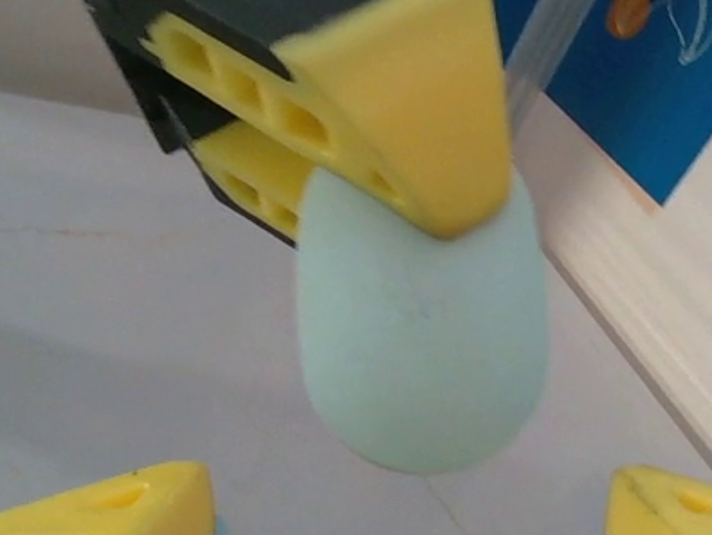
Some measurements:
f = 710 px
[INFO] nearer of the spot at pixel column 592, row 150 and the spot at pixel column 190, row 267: The spot at pixel column 190, row 267.
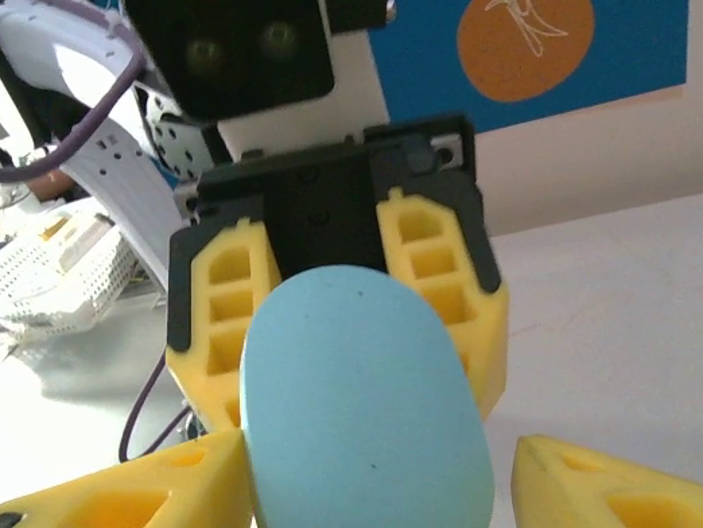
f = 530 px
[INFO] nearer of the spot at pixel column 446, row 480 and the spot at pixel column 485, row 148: The spot at pixel column 446, row 480.
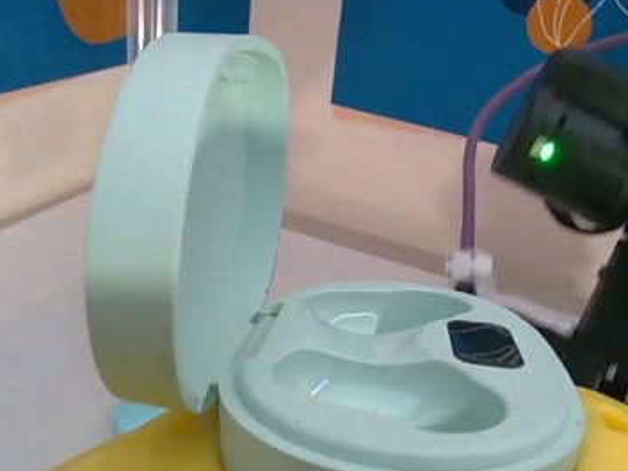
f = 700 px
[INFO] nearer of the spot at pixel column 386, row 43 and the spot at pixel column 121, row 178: The spot at pixel column 121, row 178.
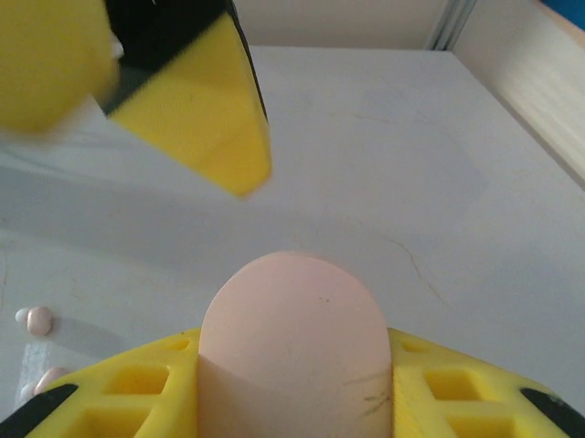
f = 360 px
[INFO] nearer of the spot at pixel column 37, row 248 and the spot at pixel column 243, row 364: The spot at pixel column 243, row 364.
